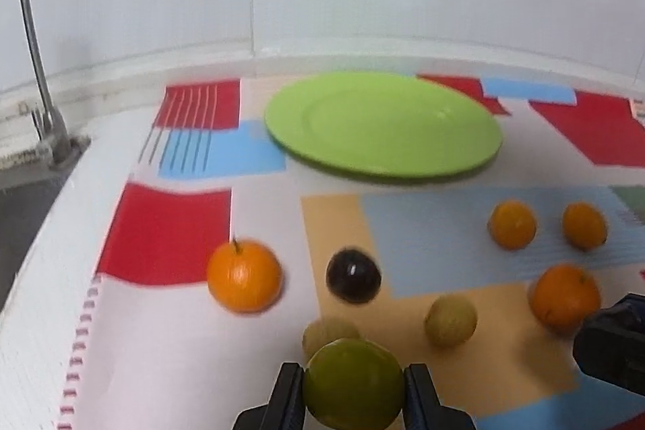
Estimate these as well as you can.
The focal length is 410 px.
> Taking the yellow-green fruit near (352,389) as the reference, is the green plate near (348,121) closer or farther from the camera's point of view?
farther
> Does the dark fruit near (352,270) have to move farther from or closer to the camera to get to the yellow-green fruit near (352,389)?
closer
> Toward the dark fruit near (352,270) in the image: is the green plate near (348,121) moved up or down?
down
> The green plate near (348,121) won't move. To reach it, does the yellow-green fruit near (352,389) go up or down in the image?
up
> Is the dark fruit near (352,270) too wide for the robot's fingers, which open to 0.5 inches?
yes
